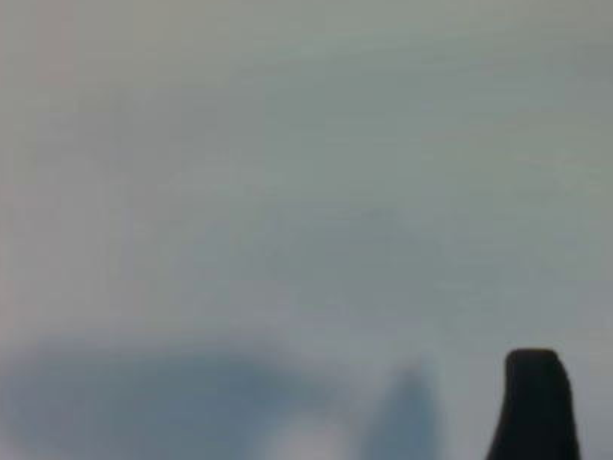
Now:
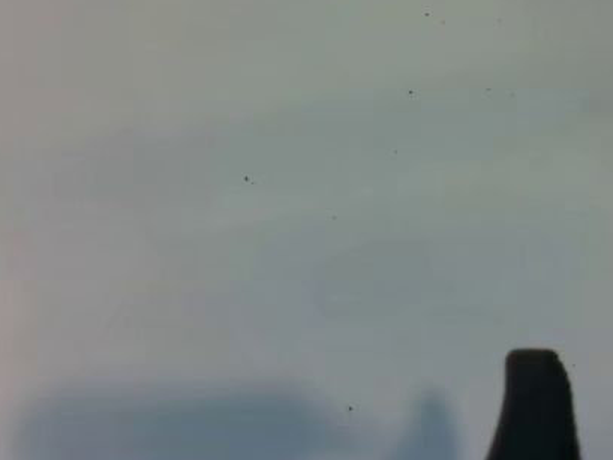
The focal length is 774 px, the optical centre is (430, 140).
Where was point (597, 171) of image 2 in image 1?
[591, 160]
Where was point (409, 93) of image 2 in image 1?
[403, 70]
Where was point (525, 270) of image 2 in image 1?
[514, 259]
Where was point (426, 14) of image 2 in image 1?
out of view
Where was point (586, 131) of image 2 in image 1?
[582, 118]
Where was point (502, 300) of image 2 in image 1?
[490, 288]
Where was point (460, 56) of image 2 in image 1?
[457, 34]
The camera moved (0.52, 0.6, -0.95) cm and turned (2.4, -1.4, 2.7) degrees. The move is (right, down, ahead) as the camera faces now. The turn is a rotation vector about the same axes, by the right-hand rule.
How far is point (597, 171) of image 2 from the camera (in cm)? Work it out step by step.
Same point in image 1: (591, 160)
Lens distortion: small
With the camera's turn undone = (591, 160) rotated by (-2.4, 1.4, -2.7) degrees = (613, 185)
Parallax in x = 613 - 597 = 16 px
Pixels from centre = 613 - 430 = 183 px
Depth = (focal length * move right - pixels from centre * move ahead) / parallax = (774 * 0.52 - 183 * (-0.95)) / 16 = (402.48 - (-173.85)) / 16 = 576.33 / 16 = 36.0 cm
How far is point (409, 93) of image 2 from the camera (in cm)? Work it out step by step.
Same point in image 1: (403, 70)
Lens distortion: small
With the camera's turn undone = (403, 70) rotated by (-2.4, 1.4, -2.7) degrees = (419, 104)
Parallax in y = 104 - 93 = 11 px
Pixels from centre = 104 - 140 = -36 px
Depth = (focal length * move down - pixels from centre * move ahead) / parallax = (774 * 0.6 - (-36) * (-0.95)) / 11 = (464.4 - 34.2) / 11 = 430.2 / 11 = 39.1 cm
